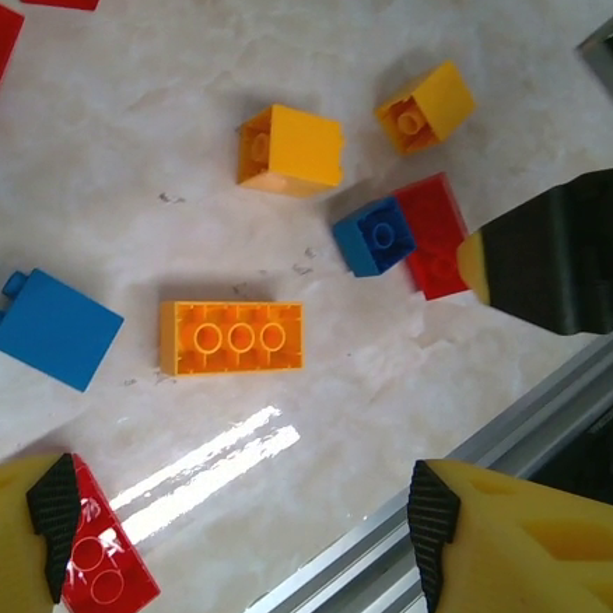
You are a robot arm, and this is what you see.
Question: Across and up/down, how far is the yellow brick near (291, 146) from where the TCP is pointing, in metres?
Answer: 0.021 meters right; 0.018 meters up

Question: In the photo, does the orange-yellow lego near (210, 337) appear to the left of the hand?
Answer: yes

Question: Estimate how far from the lens the small blue brick near (55, 328) is. I need it in metres.
Answer: 0.200 meters

